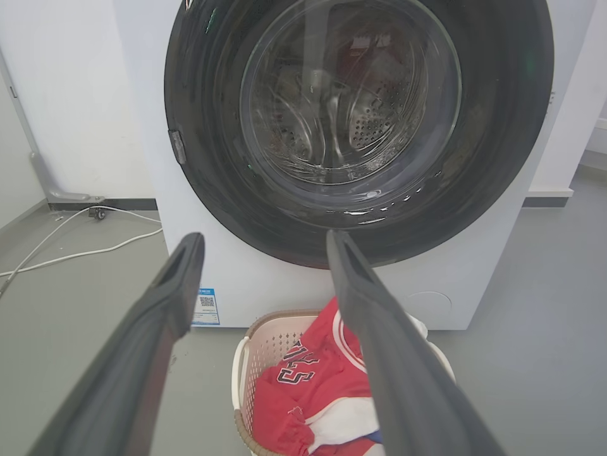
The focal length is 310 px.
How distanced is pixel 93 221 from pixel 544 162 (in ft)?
5.467

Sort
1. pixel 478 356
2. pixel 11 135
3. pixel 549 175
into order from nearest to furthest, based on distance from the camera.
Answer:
pixel 478 356
pixel 11 135
pixel 549 175

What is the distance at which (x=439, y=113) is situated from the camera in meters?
0.467

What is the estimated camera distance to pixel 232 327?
2.229 feet

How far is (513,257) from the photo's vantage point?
3.161 feet

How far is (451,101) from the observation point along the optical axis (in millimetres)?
442

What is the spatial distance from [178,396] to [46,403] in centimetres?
25.8

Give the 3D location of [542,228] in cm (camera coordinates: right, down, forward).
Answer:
(81.6, 0.3, 109.8)

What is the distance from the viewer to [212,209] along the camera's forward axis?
0.478 metres

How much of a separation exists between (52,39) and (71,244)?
2.138 feet

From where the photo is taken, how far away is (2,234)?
3.155ft

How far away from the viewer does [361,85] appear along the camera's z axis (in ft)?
1.505

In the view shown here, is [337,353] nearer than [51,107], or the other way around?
[337,353]

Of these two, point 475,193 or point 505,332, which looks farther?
point 505,332

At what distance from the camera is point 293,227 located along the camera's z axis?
0.504m

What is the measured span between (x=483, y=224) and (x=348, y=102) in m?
0.308

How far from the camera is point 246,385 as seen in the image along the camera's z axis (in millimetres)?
473

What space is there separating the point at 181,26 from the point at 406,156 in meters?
0.378

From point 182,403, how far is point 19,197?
970mm

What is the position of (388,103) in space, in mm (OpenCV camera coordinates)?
(129, -190, 477)

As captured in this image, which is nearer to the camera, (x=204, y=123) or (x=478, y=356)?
(x=204, y=123)

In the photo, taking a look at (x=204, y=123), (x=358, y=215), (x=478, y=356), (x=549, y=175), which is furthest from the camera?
(x=549, y=175)

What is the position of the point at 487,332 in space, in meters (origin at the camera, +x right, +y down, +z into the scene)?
(0.414, 0.237, 0.729)
